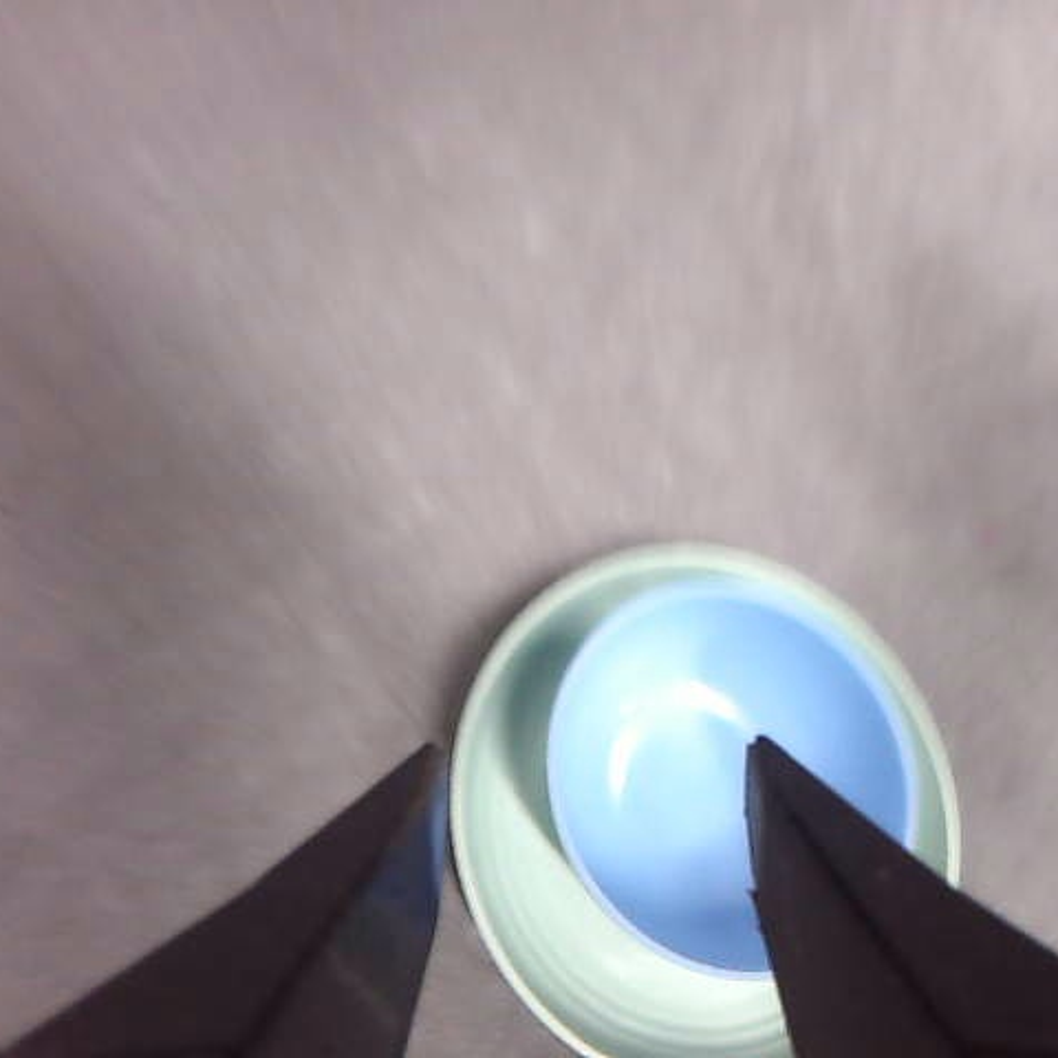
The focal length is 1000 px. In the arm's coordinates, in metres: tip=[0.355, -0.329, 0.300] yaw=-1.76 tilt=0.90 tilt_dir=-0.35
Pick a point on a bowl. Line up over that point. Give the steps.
Bowl: pixel (728, 761)
Spot straight below the gripper: (446, 998)
Gap right in the picture: about 0.108 m
Gap up in the picture: about 0.091 m
Picture right, in the arm's axes = (cos(yaw), sin(yaw)) = (cos(-1.76), sin(-1.76)) = (-0.188, -0.982)
Picture up, in the arm's axes = (-sin(yaw), cos(yaw)) = (0.982, -0.188)
Move = gap right * picture right + gap up * picture up = 0.108 * (-0.188, -0.982) + 0.091 * (0.982, -0.188) = (0.069, -0.123) m
Goal = tip + move = (0.355, -0.329) + (0.069, -0.123) = (0.424, -0.452) m
Distance to move = sqrt(0.069^2 + (-0.123)^2) = 0.141 m
Already lined up (within 0.02 m)? 0.141 >= 0.02, so no
